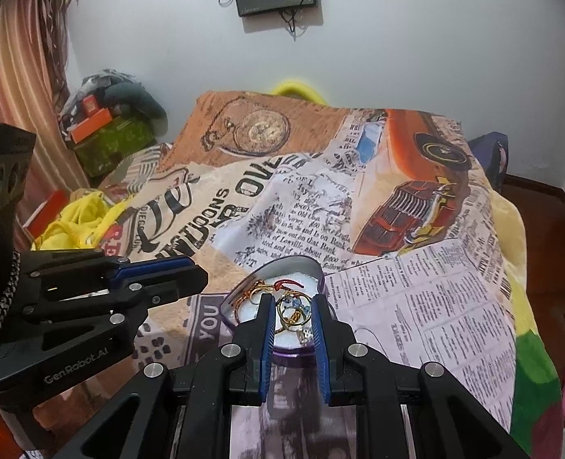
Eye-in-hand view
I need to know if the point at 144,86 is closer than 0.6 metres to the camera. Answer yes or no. No
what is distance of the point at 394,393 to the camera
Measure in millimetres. 54 millimetres
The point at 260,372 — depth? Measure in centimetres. 7.1 centimetres
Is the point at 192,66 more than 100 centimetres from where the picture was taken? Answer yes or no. Yes
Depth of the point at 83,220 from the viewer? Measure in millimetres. 514 millimetres
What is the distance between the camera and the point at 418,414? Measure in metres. 0.054 metres
